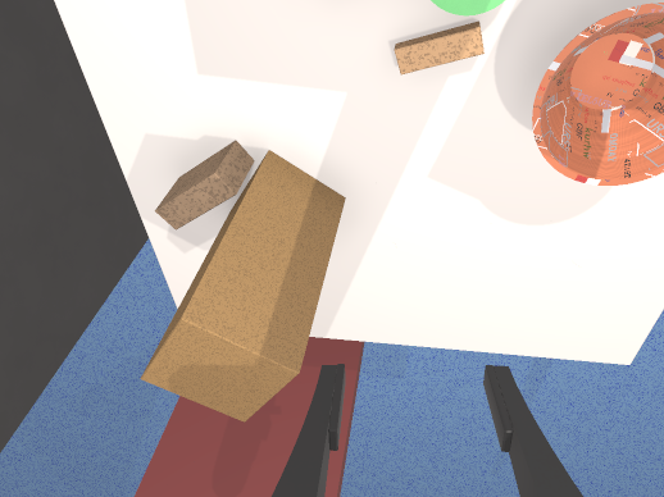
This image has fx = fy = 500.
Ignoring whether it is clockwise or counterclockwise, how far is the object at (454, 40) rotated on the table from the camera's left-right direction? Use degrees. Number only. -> 20
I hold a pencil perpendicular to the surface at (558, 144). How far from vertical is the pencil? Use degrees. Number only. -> 65
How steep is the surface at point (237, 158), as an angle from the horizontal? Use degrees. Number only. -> 90
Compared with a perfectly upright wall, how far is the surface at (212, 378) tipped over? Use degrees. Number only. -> 90
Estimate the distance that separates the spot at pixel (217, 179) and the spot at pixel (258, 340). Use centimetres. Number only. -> 15.1
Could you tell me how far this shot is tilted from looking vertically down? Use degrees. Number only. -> 42
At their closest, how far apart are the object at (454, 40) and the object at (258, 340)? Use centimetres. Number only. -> 12.7
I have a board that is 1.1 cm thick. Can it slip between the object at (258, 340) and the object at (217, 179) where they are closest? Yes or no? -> No.
